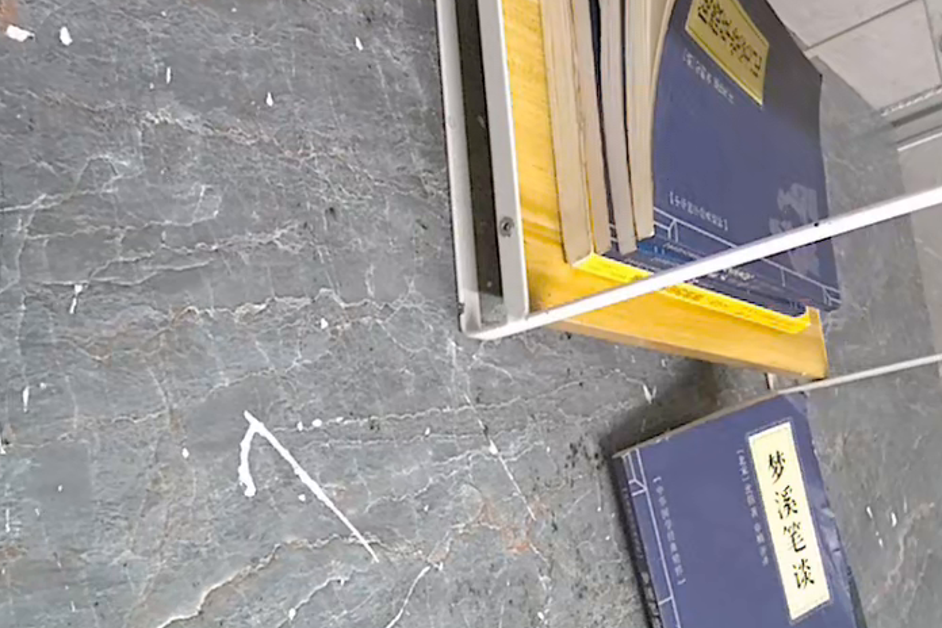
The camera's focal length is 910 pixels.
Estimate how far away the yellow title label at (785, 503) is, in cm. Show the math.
True size ~ 9.5 cm
Edges: (768, 428), (811, 611)
Size in pixels = sqrt((811 - 768)**2 + (611 - 428)**2) = 188 px
Distance = focal length * true size / size in pixels = 910 * 9.5 / 188 = 46.0 cm
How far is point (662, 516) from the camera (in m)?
0.437
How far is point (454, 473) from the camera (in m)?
0.363
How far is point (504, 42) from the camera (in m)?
0.385
